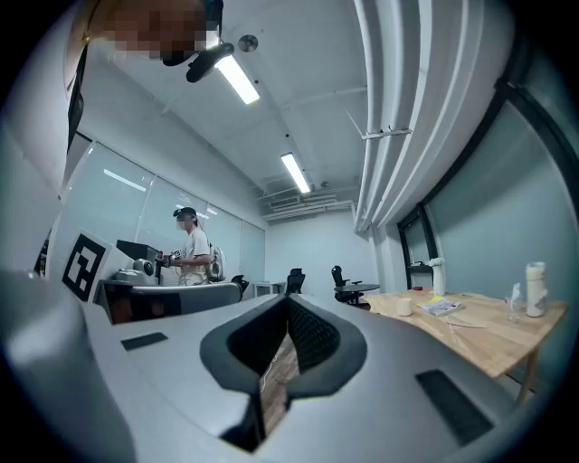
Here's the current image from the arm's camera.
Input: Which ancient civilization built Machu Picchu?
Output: The Inca built Machu Picchu in the 15th century.
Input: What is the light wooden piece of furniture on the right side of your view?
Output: A table
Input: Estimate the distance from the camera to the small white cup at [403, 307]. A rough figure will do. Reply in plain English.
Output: In camera coordinates, the small white cup at [403, 307] has a depth of 2 ft.
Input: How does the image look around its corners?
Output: Dark, with fisheye vignetting
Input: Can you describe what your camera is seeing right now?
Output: I see a fisheye view of a white-walled room with my gripper in the foreground, a wooden table with items on it to the right, office chairs at the back, and a person in a cap and white shirt standing on the left.
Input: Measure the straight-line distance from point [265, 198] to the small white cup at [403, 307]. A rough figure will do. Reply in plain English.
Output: Point [265, 198] and the small white cup at [403, 307] are 13 ft apart.
